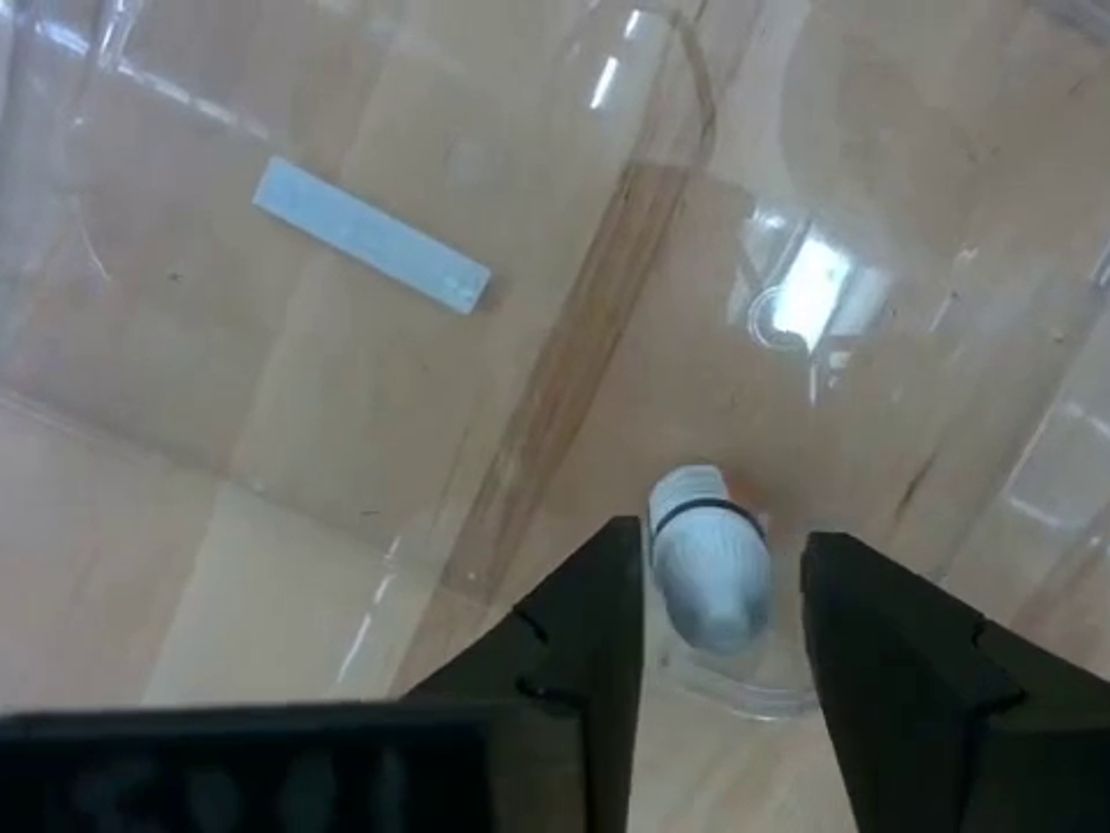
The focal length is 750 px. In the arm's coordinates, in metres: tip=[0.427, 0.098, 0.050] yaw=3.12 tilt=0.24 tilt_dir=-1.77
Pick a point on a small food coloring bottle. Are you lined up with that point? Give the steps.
Small food coloring bottle: pixel (706, 556)
Spot straight below the gripper: (732, 554)
Error right in the picture ≈ -0.004 m
Error up in the picture ≈ 0.001 m
Picture right, in the arm's axes = (cos(yaw), sin(yaw)) = (cos(3.12), sin(3.12)) = (-1.000, 0.022)
Picture up, in the arm's axes = (-sin(yaw), cos(yaw)) = (-0.022, -1.000)
Move = error right · picture right + error up · picture up = -0.004 · (-1.000, 0.022) + 0.001 · (-0.022, -1.000) = (0.004, -0.001) m
New position = tip + move = (0.427, 0.098) + (0.004, -0.001) = (0.431, 0.097) m
Distance to move = √(0.004² + (-0.001)²) = 0.004 m
Lined up (within 0.02 m)? 0.004 < 0.02, so yes
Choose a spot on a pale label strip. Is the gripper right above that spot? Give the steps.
Pale label strip: pixel (371, 237)
Spot straight below the gripper: (732, 554)
Error right in the picture ≈ -0.059 m
Error up in the picture ≈ 0.049 m
Picture right, in the arm's axes = (cos(yaw), sin(yaw)) = (cos(3.12), sin(3.12)) = (-1.000, 0.022)
Picture up, in the arm's axes = (-sin(yaw), cos(yaw)) = (-0.022, -1.000)
Move = error right · picture right + error up · picture up = -0.059 · (-1.000, 0.022) + 0.049 · (-0.022, -1.000) = (0.058, -0.050) m
New position = tip + move = (0.427, 0.098) + (0.058, -0.050) = (0.485, 0.048) m
Distance to move = √(0.058² + (-0.050)²) = 0.077 m
Lined up (within 0.02 m)? 0.077 ≥ 0.02, so no
